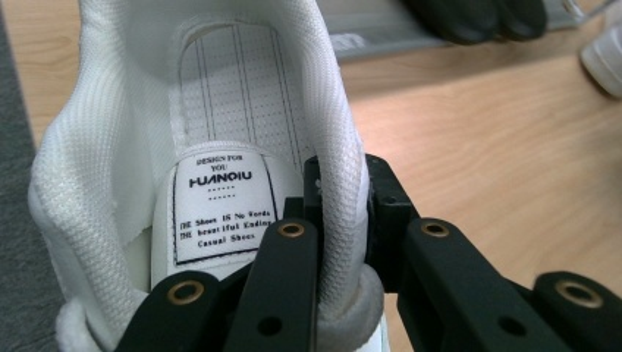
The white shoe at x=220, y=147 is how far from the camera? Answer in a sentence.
It's about 14.5 centimeters away.
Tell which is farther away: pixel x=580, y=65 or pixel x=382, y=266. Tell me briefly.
pixel x=580, y=65
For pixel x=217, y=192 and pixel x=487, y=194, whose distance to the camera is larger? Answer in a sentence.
That's pixel x=487, y=194.
